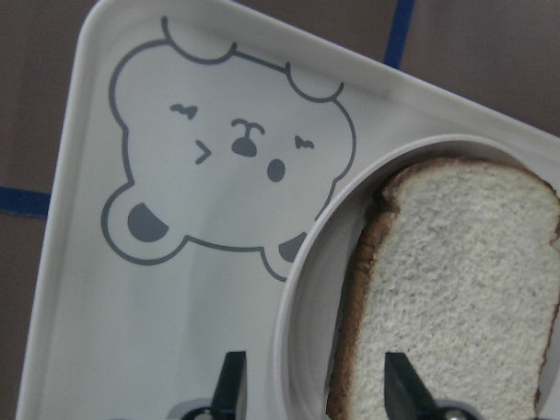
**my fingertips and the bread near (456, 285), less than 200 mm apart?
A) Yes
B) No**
A) Yes

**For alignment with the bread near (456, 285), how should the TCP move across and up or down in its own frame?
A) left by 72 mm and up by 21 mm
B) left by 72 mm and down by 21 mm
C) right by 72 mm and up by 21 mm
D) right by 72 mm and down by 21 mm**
C) right by 72 mm and up by 21 mm

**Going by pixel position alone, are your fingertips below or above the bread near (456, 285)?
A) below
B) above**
A) below

